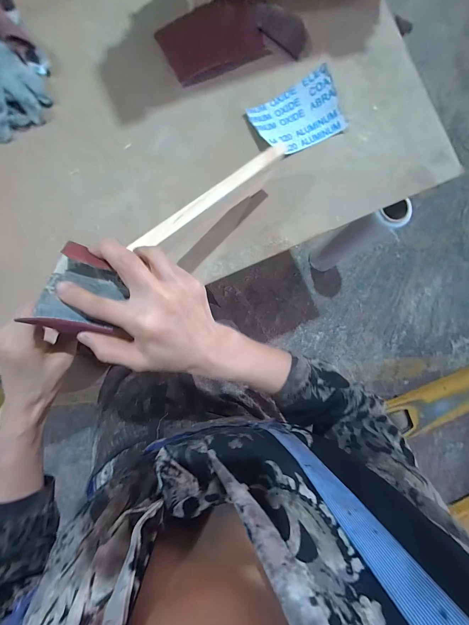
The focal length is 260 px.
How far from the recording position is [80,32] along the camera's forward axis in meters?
0.41

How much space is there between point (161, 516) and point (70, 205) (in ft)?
1.39

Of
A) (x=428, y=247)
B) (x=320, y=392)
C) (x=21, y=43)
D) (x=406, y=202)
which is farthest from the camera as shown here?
(x=428, y=247)

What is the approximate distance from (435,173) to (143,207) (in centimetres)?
49.9

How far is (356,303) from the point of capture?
1193 mm

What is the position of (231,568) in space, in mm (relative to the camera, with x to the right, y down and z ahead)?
(-2, 144, 149)

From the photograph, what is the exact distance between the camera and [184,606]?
0.13 m

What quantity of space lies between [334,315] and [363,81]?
864 millimetres

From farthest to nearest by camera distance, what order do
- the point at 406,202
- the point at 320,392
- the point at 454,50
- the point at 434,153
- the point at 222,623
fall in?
the point at 454,50
the point at 406,202
the point at 434,153
the point at 320,392
the point at 222,623

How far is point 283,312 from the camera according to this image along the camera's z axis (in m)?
1.16

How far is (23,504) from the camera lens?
0.25m

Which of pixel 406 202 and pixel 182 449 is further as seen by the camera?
pixel 406 202

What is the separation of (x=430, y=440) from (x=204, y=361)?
1431 millimetres

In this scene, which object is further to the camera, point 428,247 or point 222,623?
point 428,247

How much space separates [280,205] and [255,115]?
6.00 inches

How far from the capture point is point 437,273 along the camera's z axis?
125.1cm

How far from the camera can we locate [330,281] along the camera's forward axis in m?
1.17

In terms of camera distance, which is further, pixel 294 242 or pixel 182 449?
pixel 294 242

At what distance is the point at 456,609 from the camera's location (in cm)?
13.2

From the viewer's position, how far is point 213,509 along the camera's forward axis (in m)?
0.19

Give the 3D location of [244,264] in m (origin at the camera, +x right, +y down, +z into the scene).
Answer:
(0.016, -0.075, 0.413)

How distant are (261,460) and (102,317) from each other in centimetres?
16.5

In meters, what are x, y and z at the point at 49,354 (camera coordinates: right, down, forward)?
(-0.168, 0.038, 0.240)
